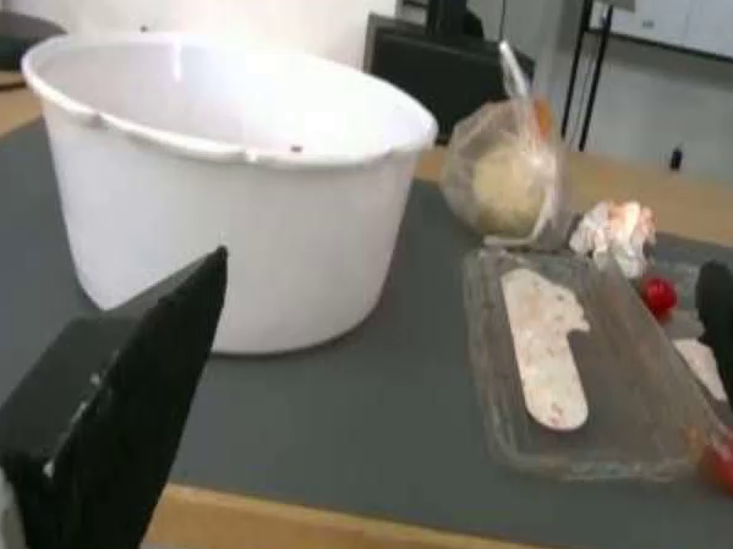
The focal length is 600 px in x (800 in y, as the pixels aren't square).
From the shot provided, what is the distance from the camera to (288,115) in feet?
1.486

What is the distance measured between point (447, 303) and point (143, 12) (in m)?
0.664

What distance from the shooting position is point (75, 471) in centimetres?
7.7

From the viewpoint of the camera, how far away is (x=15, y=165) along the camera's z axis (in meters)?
0.459

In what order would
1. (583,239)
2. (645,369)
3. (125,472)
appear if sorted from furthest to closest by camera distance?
1. (583,239)
2. (645,369)
3. (125,472)

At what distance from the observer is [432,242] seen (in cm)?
47.5

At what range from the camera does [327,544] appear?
0.248m

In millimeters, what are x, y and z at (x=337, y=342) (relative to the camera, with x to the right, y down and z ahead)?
(-16, 29, 343)

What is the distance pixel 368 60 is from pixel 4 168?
38.9 cm

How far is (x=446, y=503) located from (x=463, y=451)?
1.23 inches

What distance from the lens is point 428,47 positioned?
2.252 ft

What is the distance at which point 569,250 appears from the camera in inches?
20.02

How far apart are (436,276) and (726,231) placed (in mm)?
424

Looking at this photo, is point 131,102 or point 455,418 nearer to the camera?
point 455,418

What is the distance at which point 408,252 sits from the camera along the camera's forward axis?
1.493ft

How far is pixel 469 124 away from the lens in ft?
1.641

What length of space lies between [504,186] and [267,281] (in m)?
0.245

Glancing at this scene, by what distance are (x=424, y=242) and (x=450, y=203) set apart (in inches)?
1.88

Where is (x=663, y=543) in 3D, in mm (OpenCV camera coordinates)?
(135, 92, 256)

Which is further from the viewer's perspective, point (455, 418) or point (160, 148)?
point (455, 418)

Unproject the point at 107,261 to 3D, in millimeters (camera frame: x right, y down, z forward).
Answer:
(-128, -5, 307)

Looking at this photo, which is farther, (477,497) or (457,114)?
(457,114)

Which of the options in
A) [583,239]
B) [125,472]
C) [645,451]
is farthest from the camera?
[583,239]
